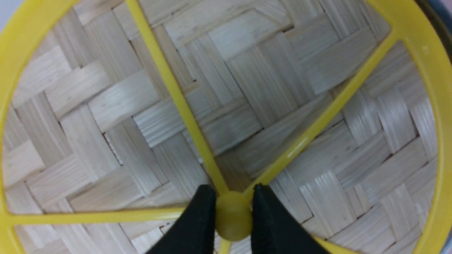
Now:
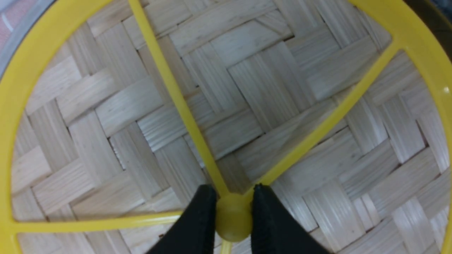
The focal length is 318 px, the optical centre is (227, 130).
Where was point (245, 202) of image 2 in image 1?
on the gripper
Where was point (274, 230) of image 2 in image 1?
on the gripper
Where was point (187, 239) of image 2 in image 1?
on the gripper
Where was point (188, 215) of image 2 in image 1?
on the gripper
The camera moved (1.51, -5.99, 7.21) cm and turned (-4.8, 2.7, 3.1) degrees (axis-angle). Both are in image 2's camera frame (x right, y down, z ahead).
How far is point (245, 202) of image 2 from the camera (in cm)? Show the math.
In image 1: it moves with the camera, so can't triangulate
Depth ≈ 11.2 cm
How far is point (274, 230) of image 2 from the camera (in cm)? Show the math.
In image 1: it moves with the camera, so can't triangulate
Depth ≈ 8.4 cm
